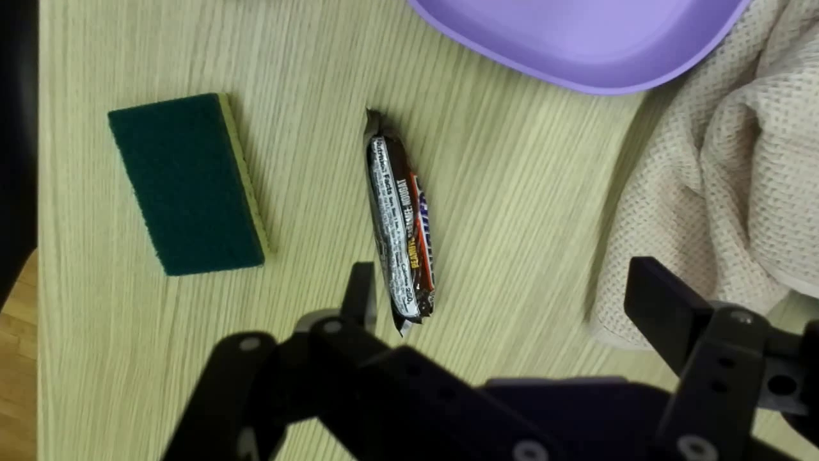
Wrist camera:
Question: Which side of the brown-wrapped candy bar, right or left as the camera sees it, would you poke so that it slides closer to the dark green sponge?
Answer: Right

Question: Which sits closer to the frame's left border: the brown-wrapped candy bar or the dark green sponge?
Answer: The dark green sponge

